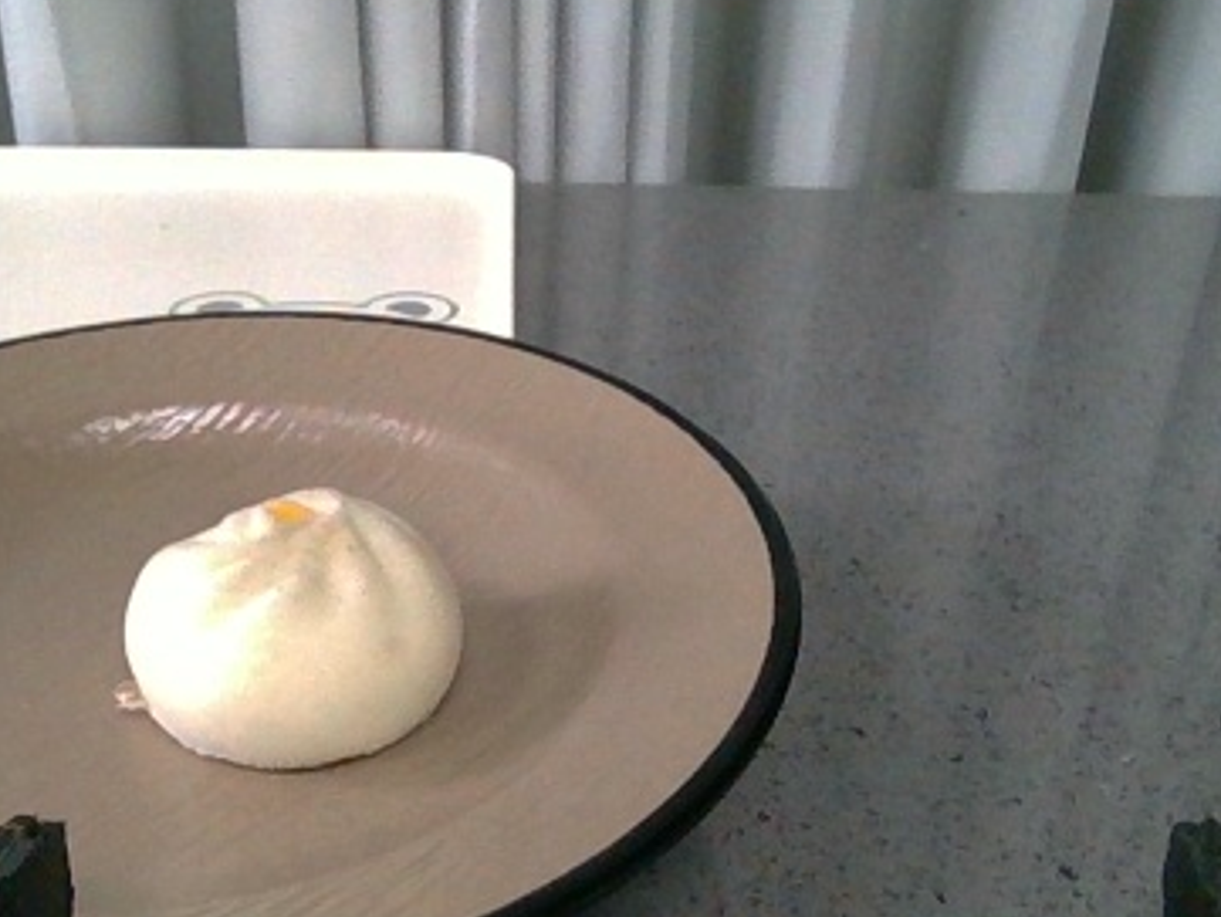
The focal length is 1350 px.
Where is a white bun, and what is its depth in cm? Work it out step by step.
Location: (295, 631)
Edge pixels: (134, 674), (459, 592)
Span in the image = √((459 - 134)² + (674 - 592)²) = 335 px
Physical span ≈ 6.0 cm
Distance = focal length · physical span / span in the image = 1350 · 6.0 / 335 = 24.2 cm
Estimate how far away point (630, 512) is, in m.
0.281
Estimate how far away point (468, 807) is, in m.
0.242
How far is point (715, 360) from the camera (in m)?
0.466
